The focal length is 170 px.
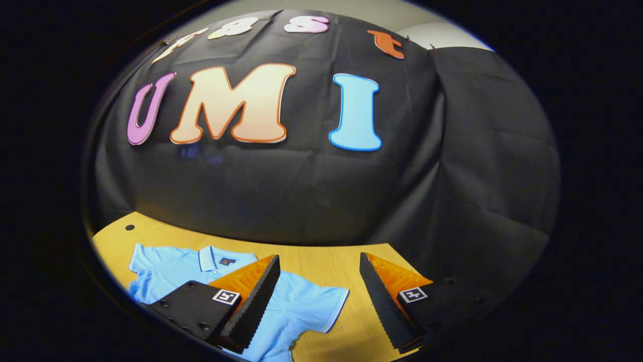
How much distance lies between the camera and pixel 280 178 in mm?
409

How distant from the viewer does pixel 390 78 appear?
0.458 metres

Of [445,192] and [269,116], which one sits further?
[445,192]

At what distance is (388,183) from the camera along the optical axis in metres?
0.505

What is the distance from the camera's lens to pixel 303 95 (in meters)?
0.390

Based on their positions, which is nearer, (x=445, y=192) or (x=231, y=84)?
(x=231, y=84)

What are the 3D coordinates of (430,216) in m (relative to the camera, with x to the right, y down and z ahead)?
(0.499, 0.165, 0.606)

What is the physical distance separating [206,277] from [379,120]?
677 millimetres

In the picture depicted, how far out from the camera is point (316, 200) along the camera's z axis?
0.449 m

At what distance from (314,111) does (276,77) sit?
175 mm

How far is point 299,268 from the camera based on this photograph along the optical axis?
13.77 inches

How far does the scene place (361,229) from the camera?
1.722ft

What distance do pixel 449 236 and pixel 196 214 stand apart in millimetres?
993

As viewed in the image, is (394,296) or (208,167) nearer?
(394,296)

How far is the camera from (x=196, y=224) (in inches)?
14.93

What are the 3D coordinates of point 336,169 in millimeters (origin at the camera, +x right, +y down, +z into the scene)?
(41, -50, 441)

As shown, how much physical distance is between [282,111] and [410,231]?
0.691m

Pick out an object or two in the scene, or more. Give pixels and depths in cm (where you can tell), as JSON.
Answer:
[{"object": "shirt", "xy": [301, 306]}, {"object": "table", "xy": [326, 264], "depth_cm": 38.0}]
